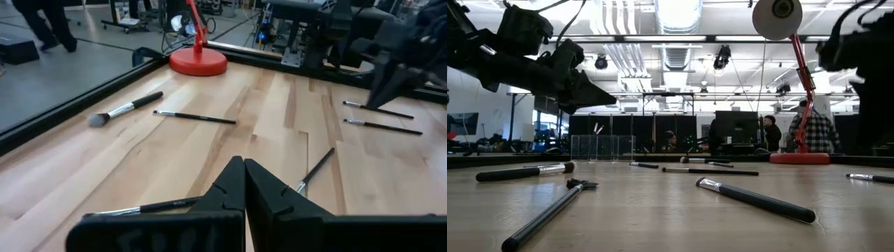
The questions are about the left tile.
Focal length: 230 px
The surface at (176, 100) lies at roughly 43 centimetres from the camera.
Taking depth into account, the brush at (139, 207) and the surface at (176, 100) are 24 centimetres apart.
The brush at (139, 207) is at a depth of 23 centimetres.
